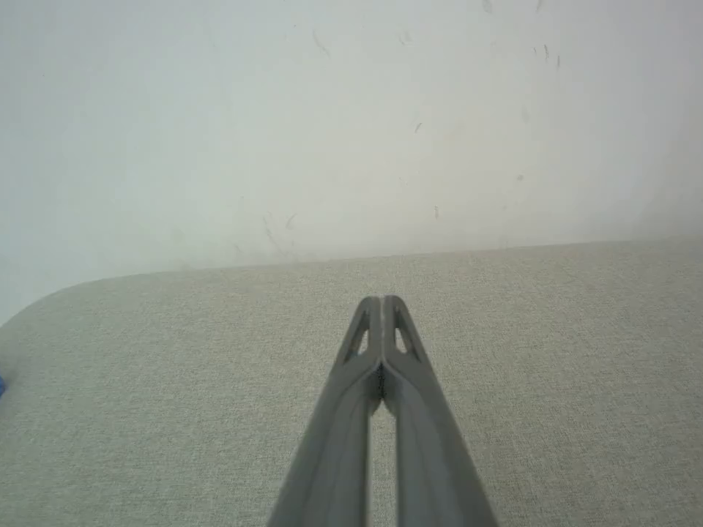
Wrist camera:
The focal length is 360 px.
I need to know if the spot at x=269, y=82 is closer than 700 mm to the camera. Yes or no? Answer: yes
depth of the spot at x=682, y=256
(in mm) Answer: 354 mm, roughly.
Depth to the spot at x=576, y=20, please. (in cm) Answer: That's 38.7 cm.
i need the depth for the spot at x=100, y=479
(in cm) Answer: Roughly 23.7 cm.
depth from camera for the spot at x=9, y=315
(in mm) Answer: Estimated at 672 mm.
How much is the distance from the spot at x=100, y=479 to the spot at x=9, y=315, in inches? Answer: Straight line: 24.4 in.
